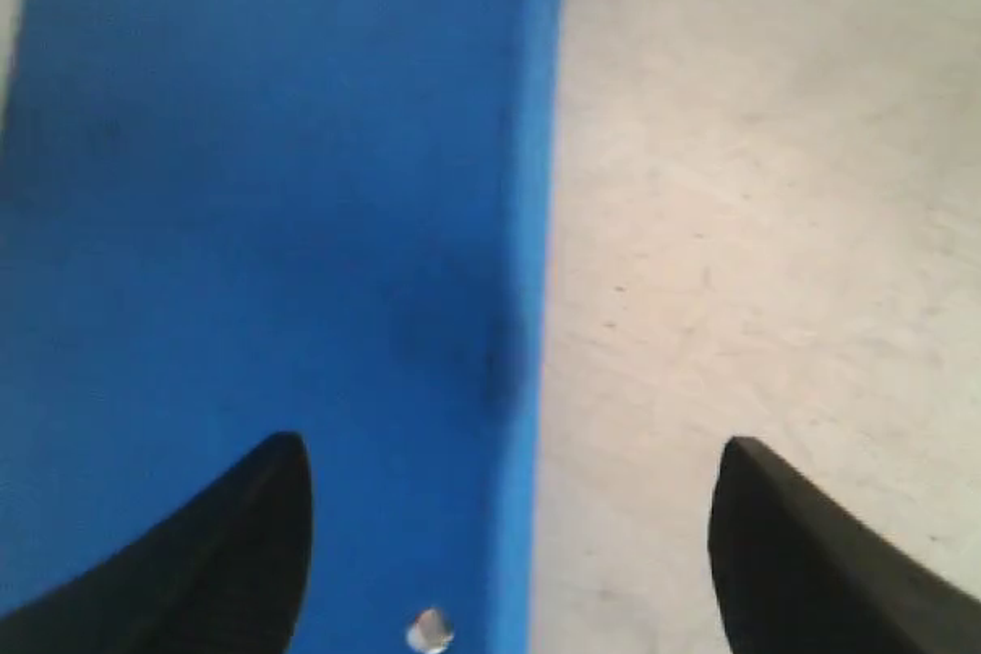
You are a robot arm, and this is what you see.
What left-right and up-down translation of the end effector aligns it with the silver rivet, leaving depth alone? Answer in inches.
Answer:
0.7in to the left and 1.9in down to line up with the silver rivet.
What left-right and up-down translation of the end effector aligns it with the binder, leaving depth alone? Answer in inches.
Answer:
2.4in to the left and 1.2in up to line up with the binder.
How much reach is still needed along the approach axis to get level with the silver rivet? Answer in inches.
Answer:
Close to 0.9in.
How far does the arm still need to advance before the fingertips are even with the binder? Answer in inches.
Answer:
The binder: 3.5in.
